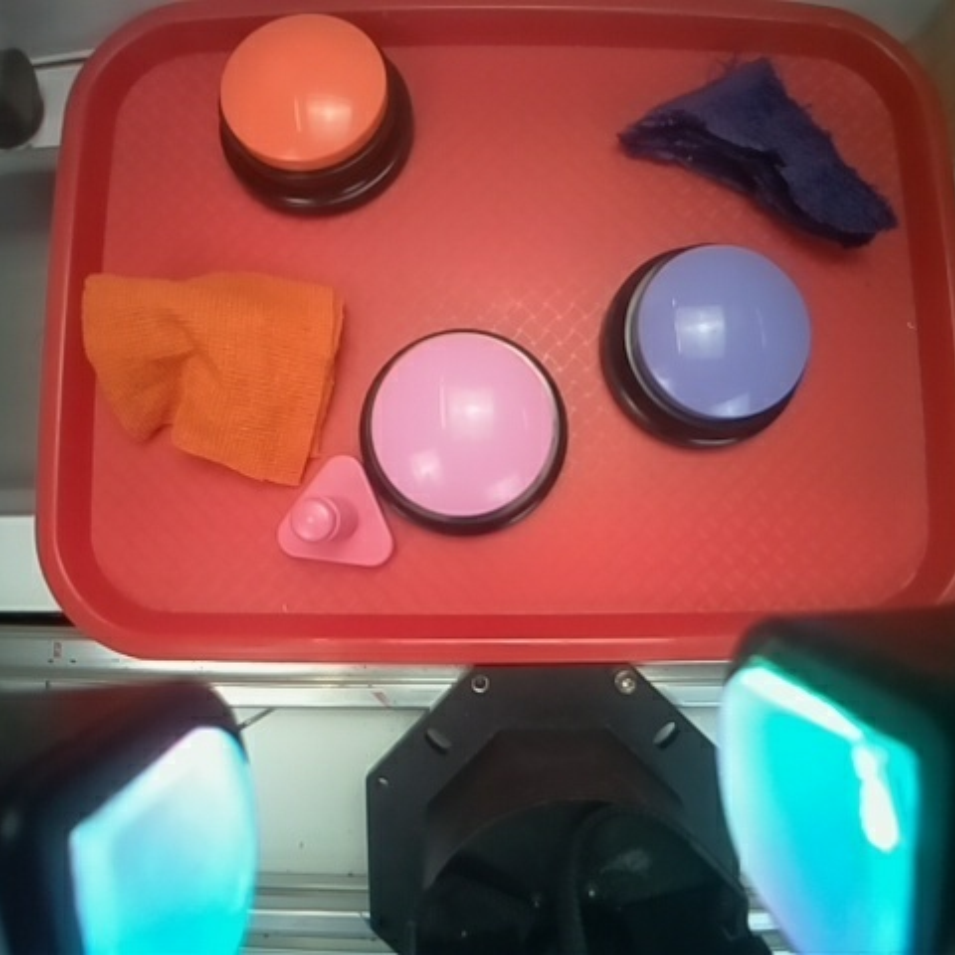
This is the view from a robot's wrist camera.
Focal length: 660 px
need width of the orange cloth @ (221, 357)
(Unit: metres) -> 0.095 m.
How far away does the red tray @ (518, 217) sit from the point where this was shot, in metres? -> 0.291 m.
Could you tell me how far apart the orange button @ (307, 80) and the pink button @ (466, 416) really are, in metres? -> 0.156 m.
